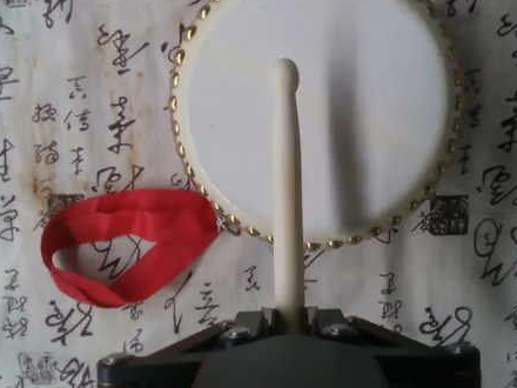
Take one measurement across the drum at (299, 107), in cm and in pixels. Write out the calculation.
Real size ≈ 16.3 cm
Endpoints: (169, 107), (462, 107)
Size in the image = 462 − 169 = 293 px
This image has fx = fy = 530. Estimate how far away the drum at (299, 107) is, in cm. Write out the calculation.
Distance from the camera = focal length × real size / size in the image = 530 × 16.3 / 293 = 29.5 cm
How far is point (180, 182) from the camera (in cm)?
41.7
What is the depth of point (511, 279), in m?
0.408
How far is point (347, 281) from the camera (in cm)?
41.5
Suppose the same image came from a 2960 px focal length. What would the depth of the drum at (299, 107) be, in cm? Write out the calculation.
Distance from the camera = focal length × real size / size in the image = 2960 × 16.3 / 293 = 164.7 cm
